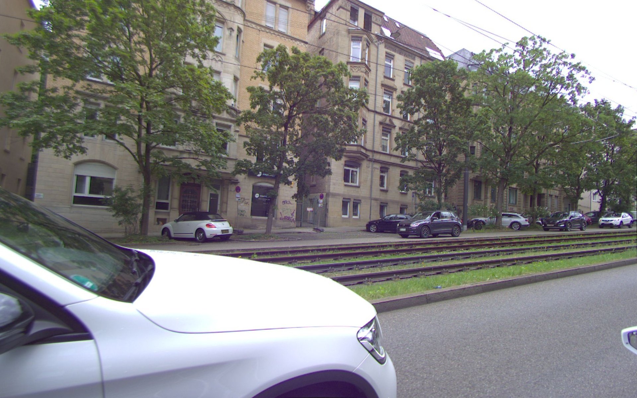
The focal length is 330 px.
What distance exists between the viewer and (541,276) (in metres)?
6.78

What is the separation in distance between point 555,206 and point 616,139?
43.3 feet

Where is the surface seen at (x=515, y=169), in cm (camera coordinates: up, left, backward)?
(248, -1584, -2661)

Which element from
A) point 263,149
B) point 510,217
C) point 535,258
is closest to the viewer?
point 535,258

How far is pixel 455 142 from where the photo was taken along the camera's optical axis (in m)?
22.1

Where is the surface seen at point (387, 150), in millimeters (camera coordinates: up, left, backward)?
(4545, -6202, -30334)

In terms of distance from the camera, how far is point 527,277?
654 centimetres

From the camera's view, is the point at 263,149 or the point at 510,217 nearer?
the point at 263,149

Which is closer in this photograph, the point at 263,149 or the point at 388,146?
the point at 263,149

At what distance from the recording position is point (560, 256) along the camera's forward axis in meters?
9.36

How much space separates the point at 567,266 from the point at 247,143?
54.7ft

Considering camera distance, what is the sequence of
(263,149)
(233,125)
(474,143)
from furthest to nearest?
(474,143), (233,125), (263,149)

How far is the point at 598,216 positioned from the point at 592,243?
1076 inches

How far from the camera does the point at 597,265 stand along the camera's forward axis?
818 cm

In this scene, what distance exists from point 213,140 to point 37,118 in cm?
602

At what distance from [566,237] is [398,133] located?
13247mm

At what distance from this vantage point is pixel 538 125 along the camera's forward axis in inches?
1084

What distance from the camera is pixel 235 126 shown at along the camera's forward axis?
21.9 meters

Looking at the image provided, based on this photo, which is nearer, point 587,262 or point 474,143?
point 587,262

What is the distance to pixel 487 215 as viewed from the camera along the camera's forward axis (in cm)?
3070

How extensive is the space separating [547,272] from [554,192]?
48.3 metres

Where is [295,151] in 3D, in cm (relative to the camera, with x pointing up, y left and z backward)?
(317, 165, -2139)

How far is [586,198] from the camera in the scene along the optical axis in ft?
168
